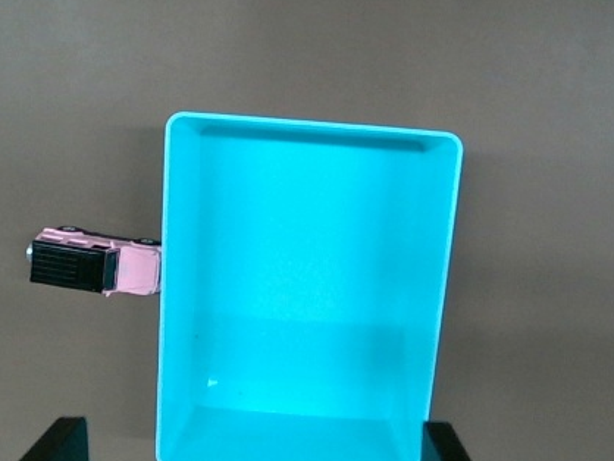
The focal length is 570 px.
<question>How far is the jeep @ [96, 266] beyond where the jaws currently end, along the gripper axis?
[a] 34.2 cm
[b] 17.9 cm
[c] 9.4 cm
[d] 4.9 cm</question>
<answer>a</answer>
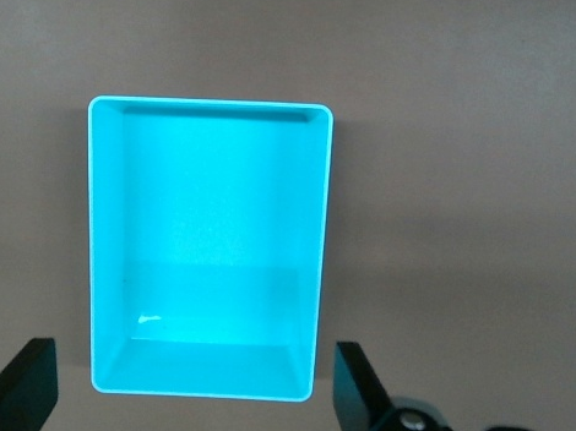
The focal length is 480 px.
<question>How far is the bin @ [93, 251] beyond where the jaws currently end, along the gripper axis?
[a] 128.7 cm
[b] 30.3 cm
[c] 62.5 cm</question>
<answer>b</answer>
